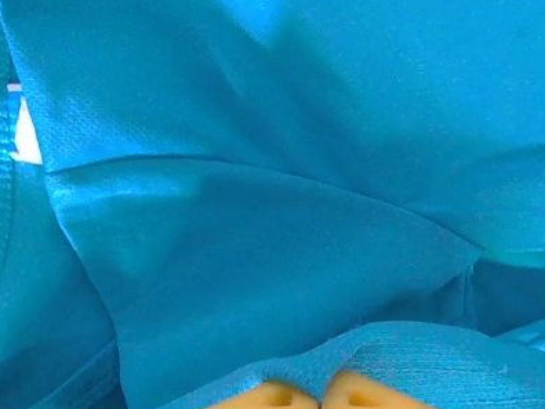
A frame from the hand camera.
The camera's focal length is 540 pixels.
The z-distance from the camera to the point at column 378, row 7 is 8.1in.
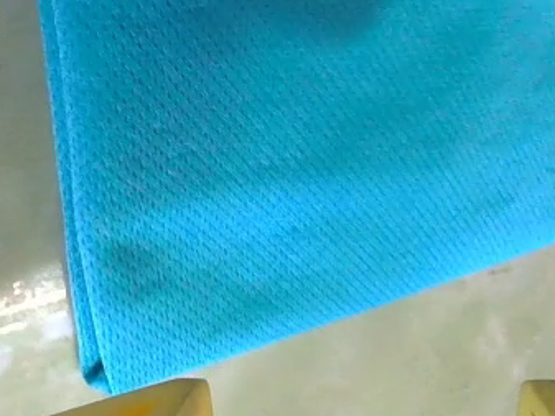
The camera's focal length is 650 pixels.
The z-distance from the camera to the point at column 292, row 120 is 5.0in.
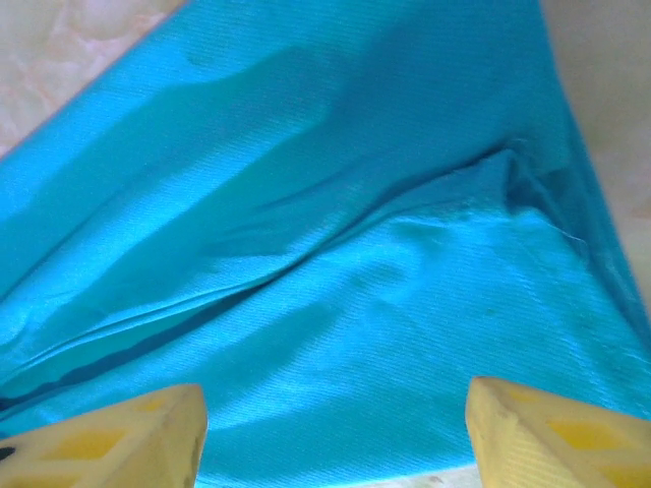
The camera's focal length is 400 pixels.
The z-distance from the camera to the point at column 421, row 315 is 5.8in.
